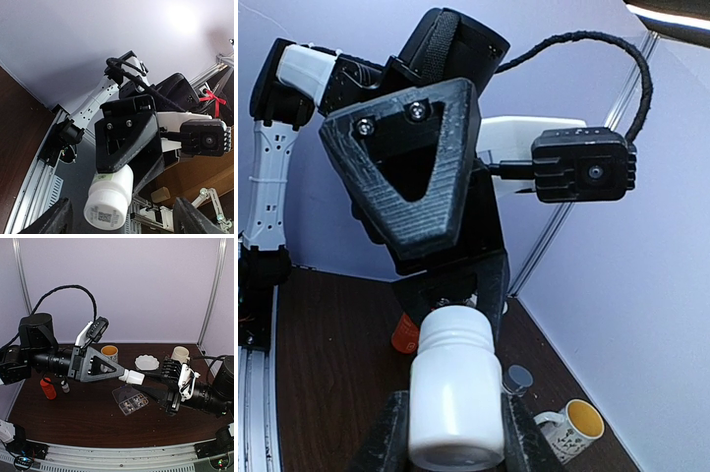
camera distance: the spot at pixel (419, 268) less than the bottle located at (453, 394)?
No.
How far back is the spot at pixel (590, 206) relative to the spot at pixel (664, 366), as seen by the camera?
~0.279 m.
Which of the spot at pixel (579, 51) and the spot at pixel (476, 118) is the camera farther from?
The spot at pixel (579, 51).
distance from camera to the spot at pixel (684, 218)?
~0.693 m.
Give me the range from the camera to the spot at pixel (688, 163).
~0.699 m.
